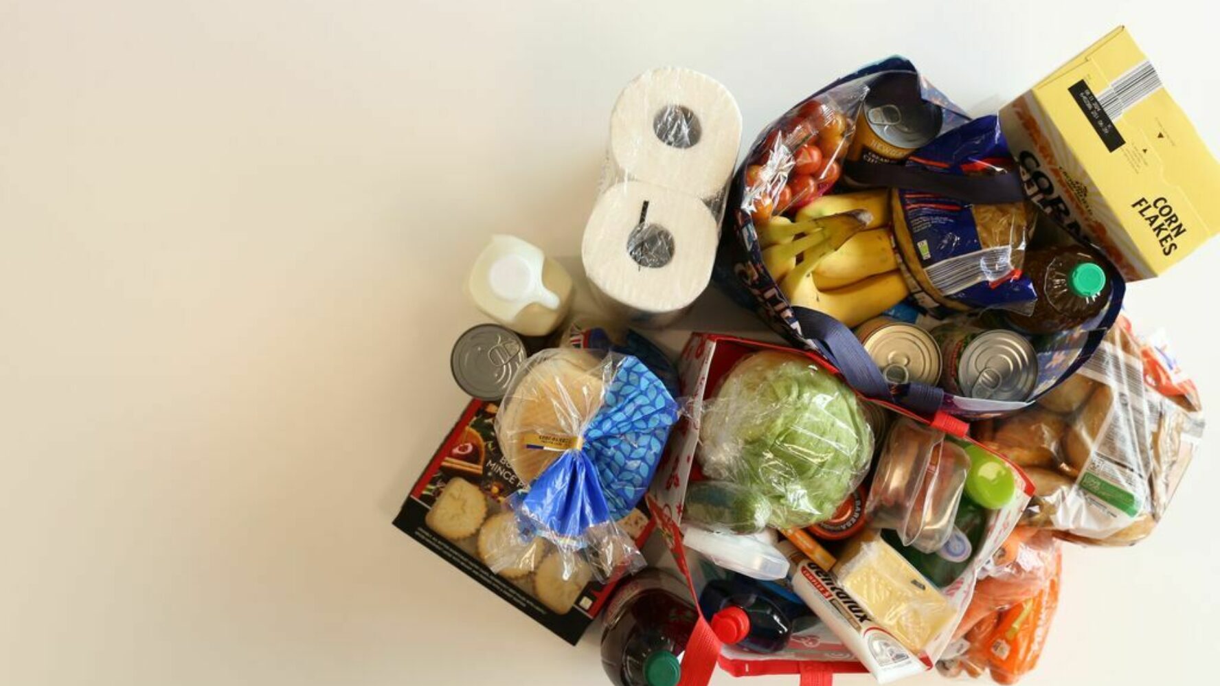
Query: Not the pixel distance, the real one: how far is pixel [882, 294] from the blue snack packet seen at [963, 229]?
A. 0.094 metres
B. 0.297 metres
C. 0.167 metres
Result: A
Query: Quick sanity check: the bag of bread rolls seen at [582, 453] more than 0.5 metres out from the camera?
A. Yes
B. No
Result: A
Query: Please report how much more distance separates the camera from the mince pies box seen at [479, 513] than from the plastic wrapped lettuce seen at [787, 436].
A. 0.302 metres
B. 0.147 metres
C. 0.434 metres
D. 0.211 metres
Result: B
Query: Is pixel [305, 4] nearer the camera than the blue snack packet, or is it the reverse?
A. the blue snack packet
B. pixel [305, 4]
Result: A
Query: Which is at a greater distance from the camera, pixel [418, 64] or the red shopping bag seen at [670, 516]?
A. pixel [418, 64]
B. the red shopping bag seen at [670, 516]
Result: A
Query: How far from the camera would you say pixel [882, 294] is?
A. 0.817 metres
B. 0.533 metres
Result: A
